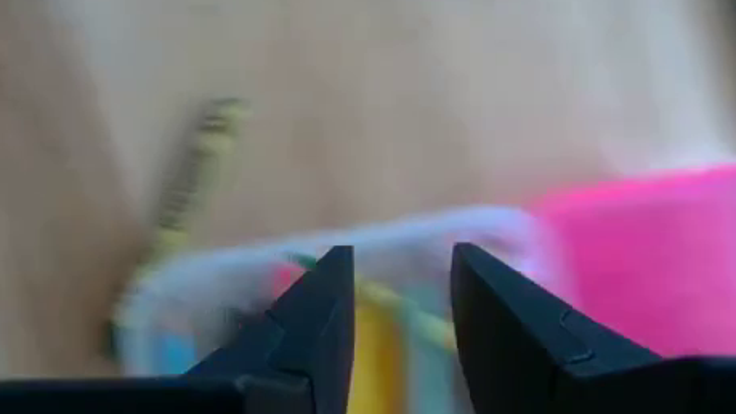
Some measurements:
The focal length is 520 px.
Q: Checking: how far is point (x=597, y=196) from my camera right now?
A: Estimated at 21.7 cm.
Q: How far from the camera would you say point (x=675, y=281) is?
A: Estimated at 23.0 cm.
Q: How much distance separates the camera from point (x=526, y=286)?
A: Point (x=526, y=286) sits about 8.4 cm away.
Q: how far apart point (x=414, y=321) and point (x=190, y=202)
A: About 8.5 cm apart.
